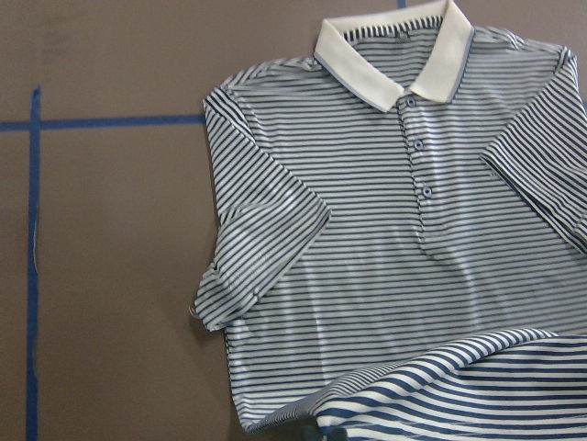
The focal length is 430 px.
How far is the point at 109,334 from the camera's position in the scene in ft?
1.306

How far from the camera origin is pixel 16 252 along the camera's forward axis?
40.2 centimetres

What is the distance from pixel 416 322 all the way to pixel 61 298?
1.124ft

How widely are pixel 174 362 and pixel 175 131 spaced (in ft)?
0.748

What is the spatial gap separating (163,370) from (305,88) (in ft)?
1.049

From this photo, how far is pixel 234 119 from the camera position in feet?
1.459

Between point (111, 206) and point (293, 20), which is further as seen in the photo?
point (293, 20)

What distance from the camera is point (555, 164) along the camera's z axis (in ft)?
1.549

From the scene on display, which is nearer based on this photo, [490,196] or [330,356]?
[330,356]

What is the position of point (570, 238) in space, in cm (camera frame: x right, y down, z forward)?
(29.8, 1.7, 45.9)

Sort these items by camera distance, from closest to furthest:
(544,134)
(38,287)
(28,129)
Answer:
(38,287), (28,129), (544,134)

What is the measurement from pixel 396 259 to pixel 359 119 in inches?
6.07

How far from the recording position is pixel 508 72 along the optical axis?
0.494m

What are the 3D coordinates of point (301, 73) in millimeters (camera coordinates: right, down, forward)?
(8, -163, 465)

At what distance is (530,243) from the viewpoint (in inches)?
17.85

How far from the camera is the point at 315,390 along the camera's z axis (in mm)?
408

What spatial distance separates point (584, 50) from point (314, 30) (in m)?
0.331

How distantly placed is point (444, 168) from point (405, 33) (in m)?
0.163

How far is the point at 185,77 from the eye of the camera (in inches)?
17.78

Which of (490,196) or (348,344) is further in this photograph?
(490,196)

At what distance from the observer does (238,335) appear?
1.342 ft

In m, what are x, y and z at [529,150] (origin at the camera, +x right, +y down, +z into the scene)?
(0.261, -0.081, 0.472)

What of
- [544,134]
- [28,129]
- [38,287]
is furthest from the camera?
[544,134]
